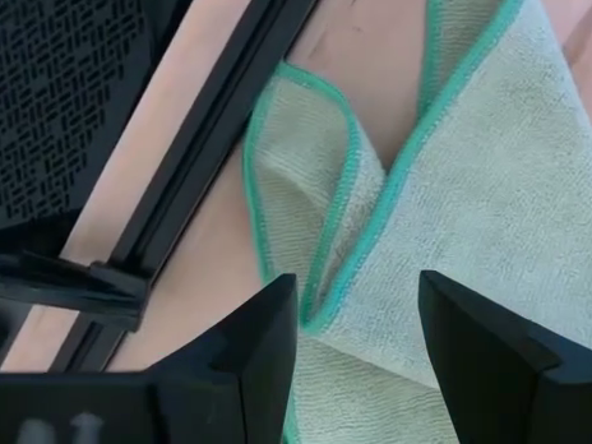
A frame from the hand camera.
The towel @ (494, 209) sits eight centimetres from the gripper's fingertips.
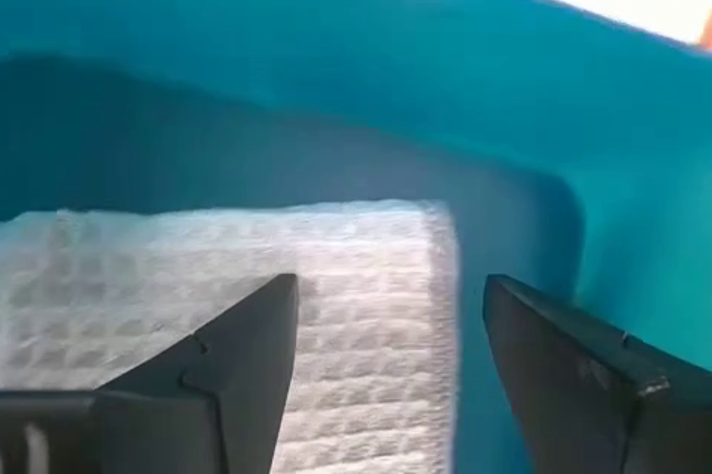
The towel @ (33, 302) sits eight centimetres from the gripper's fingertips.
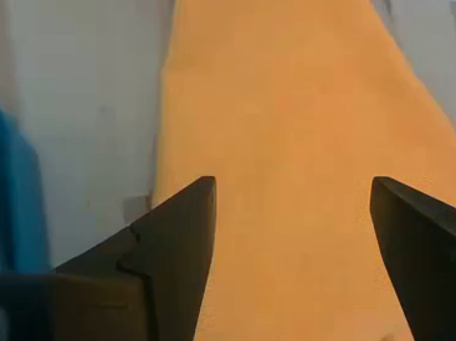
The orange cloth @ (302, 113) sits fifteen centimetres from the gripper's fingertips.
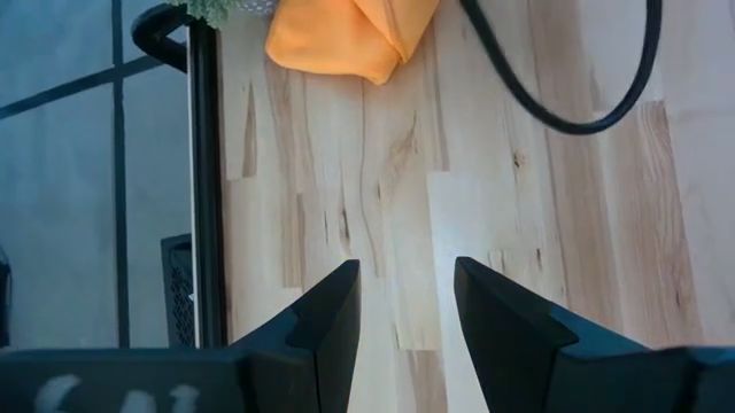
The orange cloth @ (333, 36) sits twenty-eight centimetres from the gripper's fingertips.
